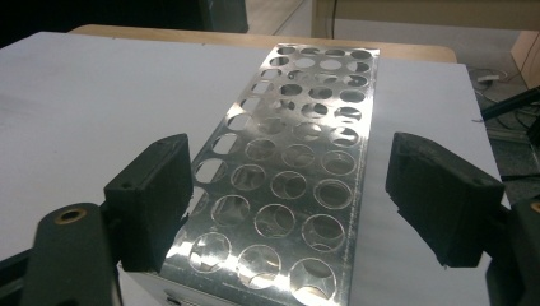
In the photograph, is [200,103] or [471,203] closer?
[471,203]

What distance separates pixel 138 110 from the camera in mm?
349

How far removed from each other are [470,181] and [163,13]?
1.658m

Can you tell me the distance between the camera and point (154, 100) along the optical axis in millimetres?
363

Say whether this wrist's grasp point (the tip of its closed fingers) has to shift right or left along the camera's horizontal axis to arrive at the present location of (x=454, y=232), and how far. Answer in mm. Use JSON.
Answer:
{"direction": "right", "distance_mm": 41}

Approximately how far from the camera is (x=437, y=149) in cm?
8.5

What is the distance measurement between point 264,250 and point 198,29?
1.656m

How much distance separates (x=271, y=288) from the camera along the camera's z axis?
0.115m

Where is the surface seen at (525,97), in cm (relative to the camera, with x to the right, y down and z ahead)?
(102.7, -22.2, 110.5)

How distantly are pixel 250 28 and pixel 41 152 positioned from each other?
232.5 centimetres

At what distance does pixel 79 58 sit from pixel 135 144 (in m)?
0.302

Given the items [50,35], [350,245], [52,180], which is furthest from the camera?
[50,35]

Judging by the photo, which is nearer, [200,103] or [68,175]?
[68,175]

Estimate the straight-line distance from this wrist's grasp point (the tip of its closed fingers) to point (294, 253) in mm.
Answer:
42

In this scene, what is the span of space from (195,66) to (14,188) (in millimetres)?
263

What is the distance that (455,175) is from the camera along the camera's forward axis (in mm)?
73

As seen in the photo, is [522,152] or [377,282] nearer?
[377,282]

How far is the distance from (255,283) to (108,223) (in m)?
0.071

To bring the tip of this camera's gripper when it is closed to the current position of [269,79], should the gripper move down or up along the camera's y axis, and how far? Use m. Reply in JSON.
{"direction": "up", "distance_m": 0.068}

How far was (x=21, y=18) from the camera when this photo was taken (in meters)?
1.006

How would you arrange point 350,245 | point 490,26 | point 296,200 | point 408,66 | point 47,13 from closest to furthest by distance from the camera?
1. point 350,245
2. point 296,200
3. point 408,66
4. point 47,13
5. point 490,26

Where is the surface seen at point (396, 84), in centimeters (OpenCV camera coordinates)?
(16.0, -8.6, 34.8)

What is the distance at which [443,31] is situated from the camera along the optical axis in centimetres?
206.7

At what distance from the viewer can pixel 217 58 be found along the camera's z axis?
437 mm

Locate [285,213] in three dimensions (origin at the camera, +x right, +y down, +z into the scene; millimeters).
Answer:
(8, 31, 142)

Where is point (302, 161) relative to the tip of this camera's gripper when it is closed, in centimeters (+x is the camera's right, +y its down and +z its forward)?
(1.1, -0.2, 5.4)

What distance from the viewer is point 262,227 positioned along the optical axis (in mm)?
137
